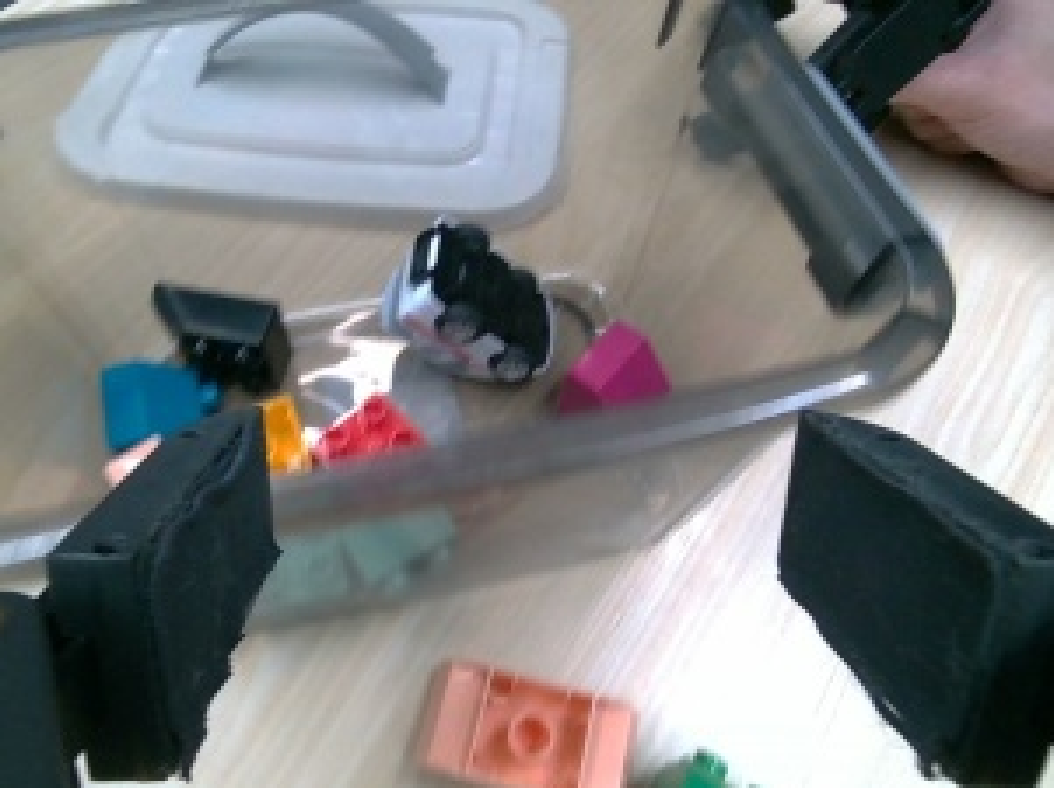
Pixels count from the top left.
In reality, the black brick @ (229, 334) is 42 millimetres wide.
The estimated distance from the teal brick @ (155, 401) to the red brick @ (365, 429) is 73 millimetres.
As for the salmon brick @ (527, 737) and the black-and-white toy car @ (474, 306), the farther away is the black-and-white toy car.
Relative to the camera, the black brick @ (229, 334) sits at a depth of 271 millimetres.
